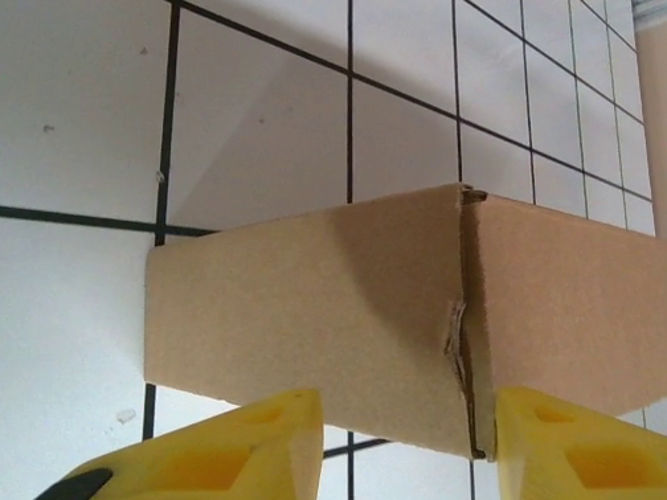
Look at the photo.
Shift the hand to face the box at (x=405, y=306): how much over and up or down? Move 0.000m right and 0.009m up.
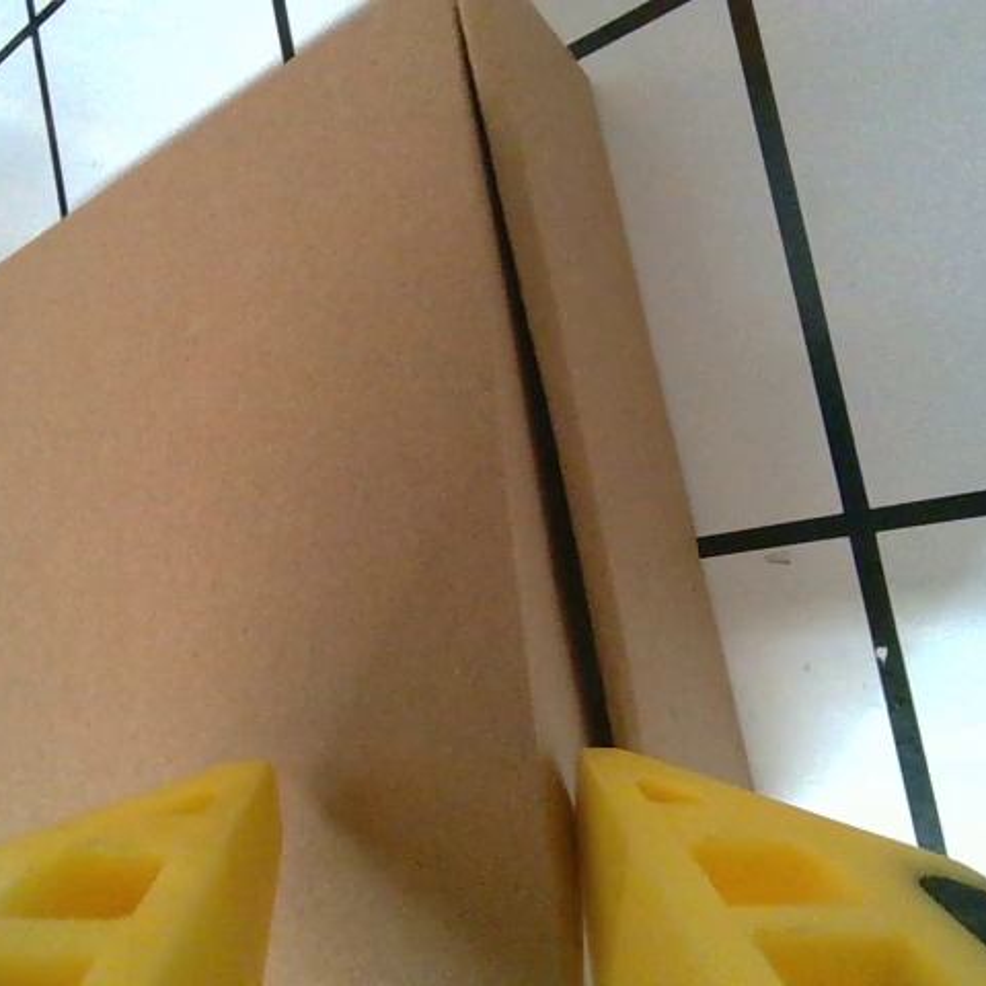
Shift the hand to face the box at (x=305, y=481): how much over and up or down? Move 0.015m left and 0.027m up.
